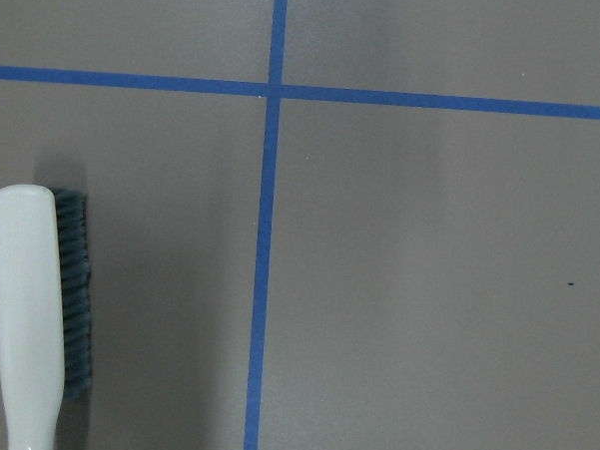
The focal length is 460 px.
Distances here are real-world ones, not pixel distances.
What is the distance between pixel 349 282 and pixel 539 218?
0.494 feet

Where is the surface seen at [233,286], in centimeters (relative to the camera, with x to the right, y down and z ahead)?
(-4.9, 4.5, 33.8)

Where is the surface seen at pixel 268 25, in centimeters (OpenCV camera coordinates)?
(-2.4, -14.8, 34.2)

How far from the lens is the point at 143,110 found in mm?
339

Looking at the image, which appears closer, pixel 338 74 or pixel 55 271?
pixel 55 271

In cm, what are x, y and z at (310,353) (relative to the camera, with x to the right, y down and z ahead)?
(0.8, 9.4, 33.8)

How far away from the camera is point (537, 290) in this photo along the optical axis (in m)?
0.342

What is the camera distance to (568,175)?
0.345 m

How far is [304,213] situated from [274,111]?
0.079 metres

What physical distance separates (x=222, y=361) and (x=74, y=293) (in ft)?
0.379

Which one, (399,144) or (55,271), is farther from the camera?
(399,144)

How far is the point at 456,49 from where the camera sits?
0.345 meters

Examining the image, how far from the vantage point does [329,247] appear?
34.0 centimetres

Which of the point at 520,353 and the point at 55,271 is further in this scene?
the point at 520,353

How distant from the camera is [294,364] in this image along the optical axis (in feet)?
1.106

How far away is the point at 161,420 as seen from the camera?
13.13 inches

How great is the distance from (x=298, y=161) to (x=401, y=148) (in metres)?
0.078

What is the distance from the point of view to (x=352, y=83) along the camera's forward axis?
1.125 ft

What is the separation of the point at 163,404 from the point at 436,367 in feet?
0.659

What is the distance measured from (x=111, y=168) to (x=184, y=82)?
0.270 ft

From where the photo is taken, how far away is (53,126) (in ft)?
1.106
